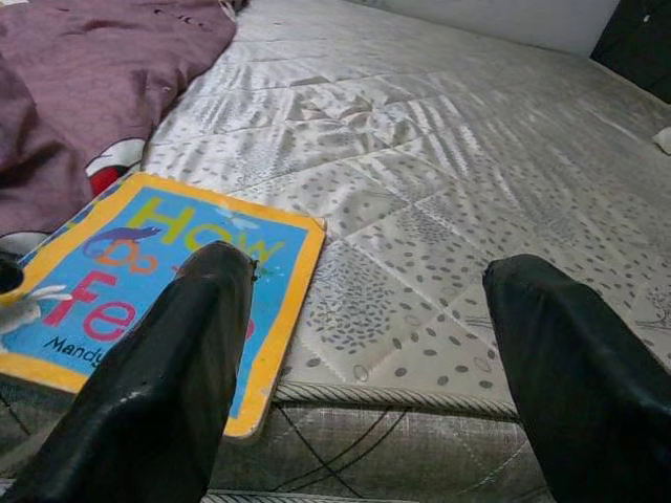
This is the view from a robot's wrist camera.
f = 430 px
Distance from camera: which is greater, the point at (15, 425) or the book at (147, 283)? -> It's the book at (147, 283).
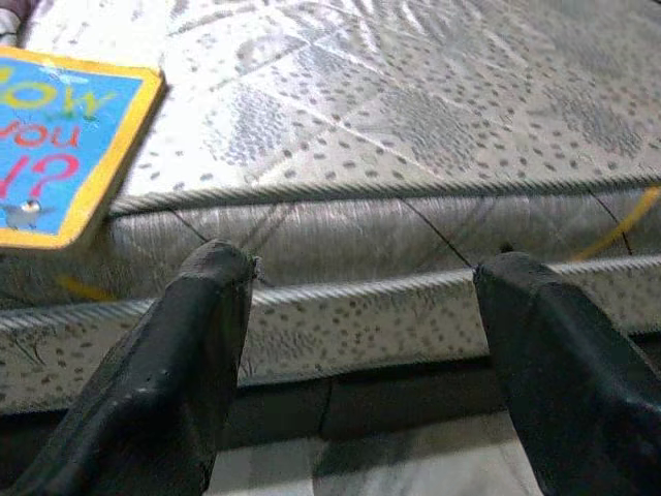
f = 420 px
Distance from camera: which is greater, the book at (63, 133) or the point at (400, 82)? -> It's the point at (400, 82).
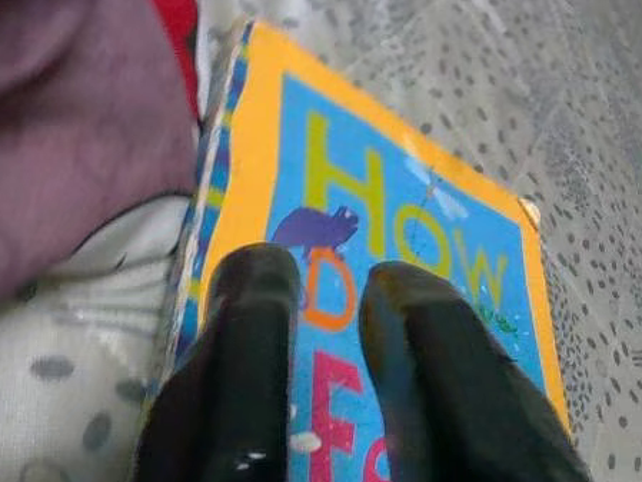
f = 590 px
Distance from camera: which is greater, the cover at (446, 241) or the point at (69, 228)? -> It's the cover at (446, 241).
